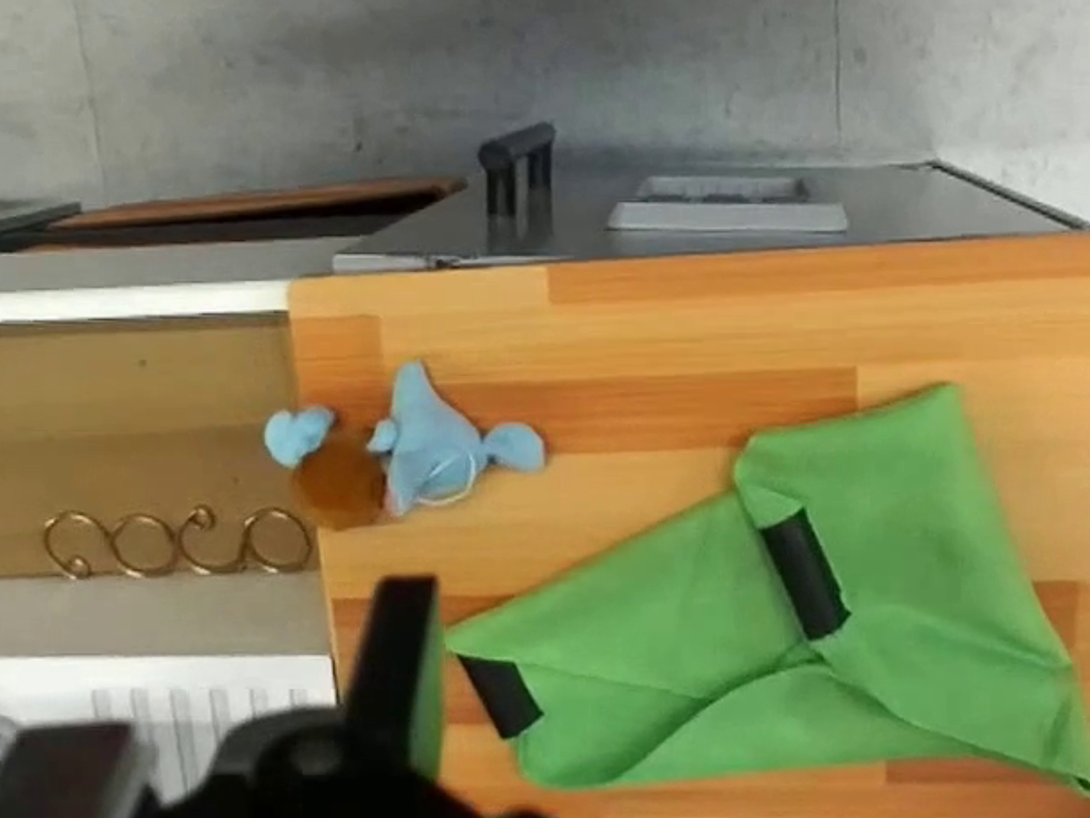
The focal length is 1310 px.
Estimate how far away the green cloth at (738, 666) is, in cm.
55.6
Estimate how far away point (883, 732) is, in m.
0.542
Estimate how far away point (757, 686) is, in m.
0.542
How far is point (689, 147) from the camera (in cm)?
111.2
